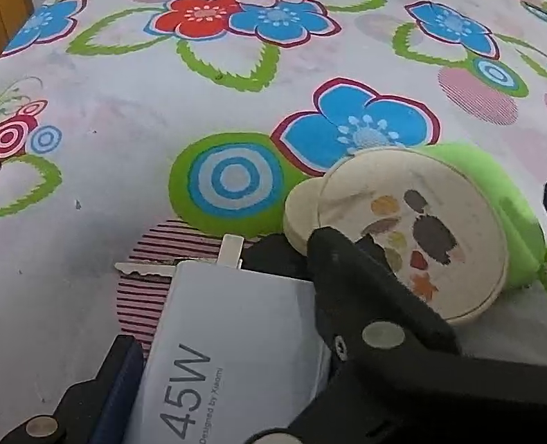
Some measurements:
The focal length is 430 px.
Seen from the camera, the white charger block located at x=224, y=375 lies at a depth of 93 mm.
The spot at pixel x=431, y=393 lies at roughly 55 mm from the camera.
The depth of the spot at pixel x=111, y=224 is 149 mm.
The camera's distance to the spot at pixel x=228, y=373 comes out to 93 mm.
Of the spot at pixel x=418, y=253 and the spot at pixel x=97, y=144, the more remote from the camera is the spot at pixel x=97, y=144.
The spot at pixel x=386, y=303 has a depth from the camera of 79 mm.
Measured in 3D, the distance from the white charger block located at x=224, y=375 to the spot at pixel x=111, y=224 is 82 mm.
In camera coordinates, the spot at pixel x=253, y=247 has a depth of 141 mm.
